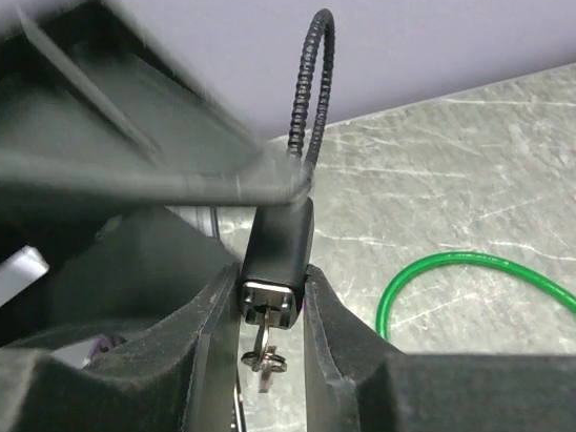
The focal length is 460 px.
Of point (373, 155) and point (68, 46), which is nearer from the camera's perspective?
point (68, 46)

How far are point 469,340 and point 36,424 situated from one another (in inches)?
19.11

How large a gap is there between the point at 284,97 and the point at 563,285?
404 mm

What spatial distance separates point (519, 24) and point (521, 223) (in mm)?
276

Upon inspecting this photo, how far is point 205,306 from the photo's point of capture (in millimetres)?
105

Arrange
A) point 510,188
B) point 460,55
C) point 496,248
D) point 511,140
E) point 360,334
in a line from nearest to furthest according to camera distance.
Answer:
point 360,334 → point 496,248 → point 510,188 → point 511,140 → point 460,55

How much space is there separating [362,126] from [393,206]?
0.449 ft

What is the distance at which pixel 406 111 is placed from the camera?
632mm

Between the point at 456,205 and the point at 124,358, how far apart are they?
0.52 m

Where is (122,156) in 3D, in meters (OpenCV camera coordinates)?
(-0.040, -0.014, 0.109)

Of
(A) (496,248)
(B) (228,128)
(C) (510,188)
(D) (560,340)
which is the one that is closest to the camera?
(B) (228,128)

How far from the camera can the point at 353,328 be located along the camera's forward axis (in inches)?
3.57

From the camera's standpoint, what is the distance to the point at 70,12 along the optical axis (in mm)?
120

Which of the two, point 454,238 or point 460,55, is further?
point 460,55

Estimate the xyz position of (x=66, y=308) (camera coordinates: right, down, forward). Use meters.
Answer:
(-0.076, 0.032, 0.157)

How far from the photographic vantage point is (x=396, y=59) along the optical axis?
60.6cm

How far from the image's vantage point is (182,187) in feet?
0.35

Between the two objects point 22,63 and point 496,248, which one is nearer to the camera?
point 22,63

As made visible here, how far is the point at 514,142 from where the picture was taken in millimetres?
578

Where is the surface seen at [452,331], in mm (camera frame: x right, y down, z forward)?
(170, 119, 469)

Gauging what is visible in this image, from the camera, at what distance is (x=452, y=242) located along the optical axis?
520 millimetres

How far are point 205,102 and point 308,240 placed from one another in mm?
49

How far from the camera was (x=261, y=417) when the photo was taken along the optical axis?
45.5 centimetres
